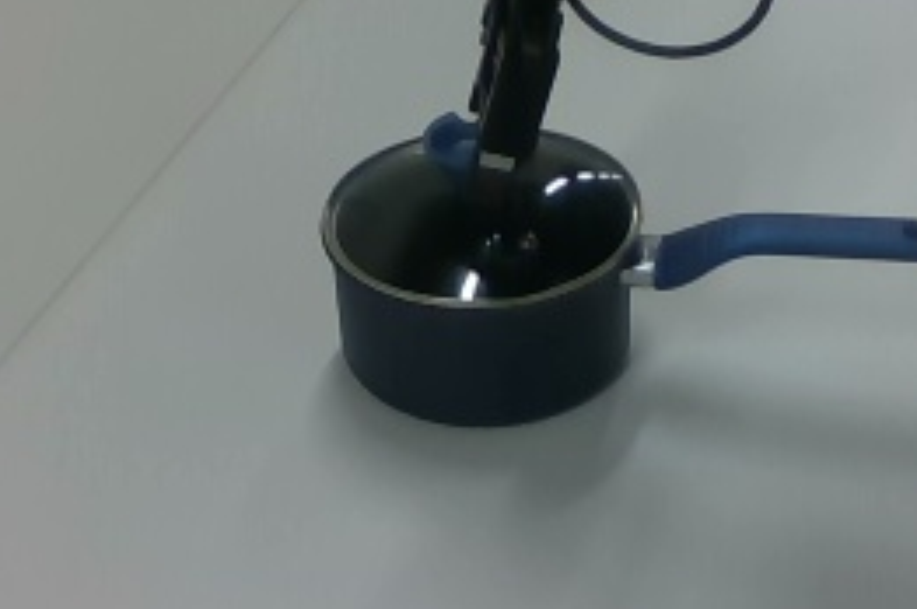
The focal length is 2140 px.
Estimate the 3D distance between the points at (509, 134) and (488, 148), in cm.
1.3
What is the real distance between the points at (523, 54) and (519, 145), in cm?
4.9
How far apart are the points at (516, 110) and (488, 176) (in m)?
0.05
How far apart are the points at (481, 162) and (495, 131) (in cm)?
2.7
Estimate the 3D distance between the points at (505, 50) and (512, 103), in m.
0.03
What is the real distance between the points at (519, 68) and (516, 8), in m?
0.03
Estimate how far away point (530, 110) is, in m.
0.99
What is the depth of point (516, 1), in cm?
100.2
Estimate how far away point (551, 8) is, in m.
1.00
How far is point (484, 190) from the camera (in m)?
1.05
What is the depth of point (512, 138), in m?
1.01
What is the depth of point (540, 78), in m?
0.98
